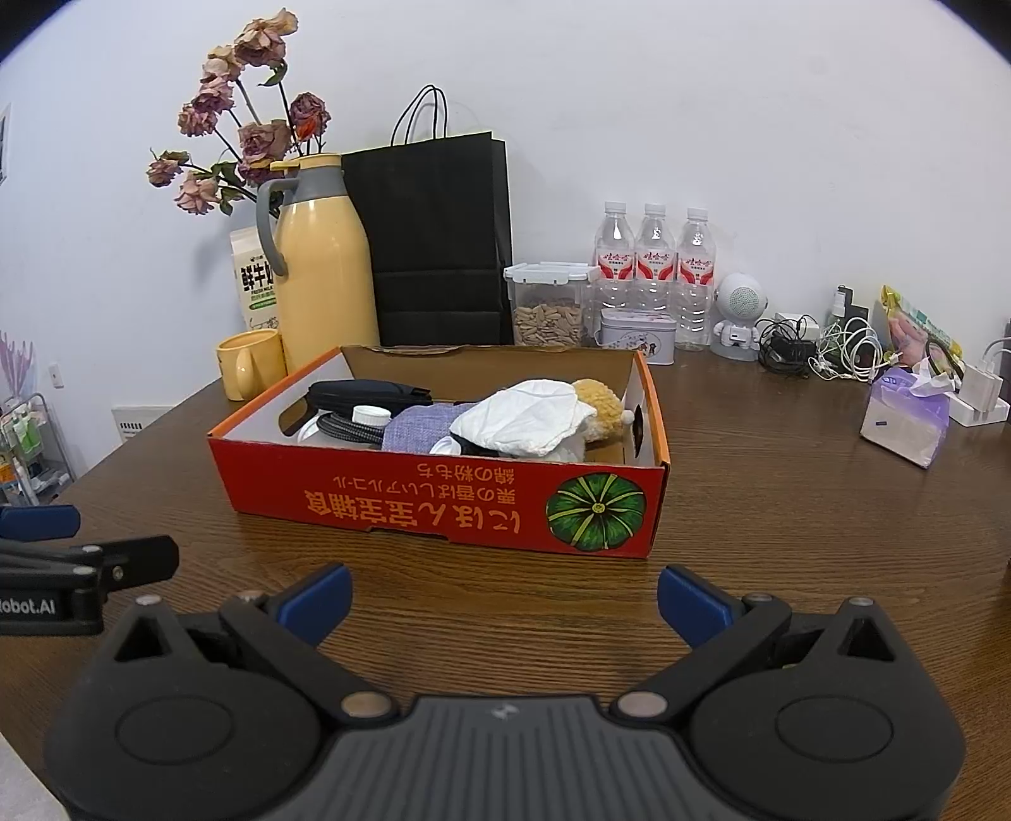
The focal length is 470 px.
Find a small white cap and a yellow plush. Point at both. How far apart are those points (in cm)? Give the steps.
Small white cap: at (366, 414), depth ≈ 35.9 cm
Yellow plush: at (612, 417), depth ≈ 39.3 cm
Offset in the image plane ≈ 20.0 cm
Depth offset = 39.3 - 35.9 = 3.4 cm
Straight-line distance = sqrt(offset in the image plane^2 + depth offset^2) = sqrt(20.0^2 + 3.4^2) = 20.3 cm
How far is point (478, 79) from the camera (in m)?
0.572
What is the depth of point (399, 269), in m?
0.653
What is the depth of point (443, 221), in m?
0.604
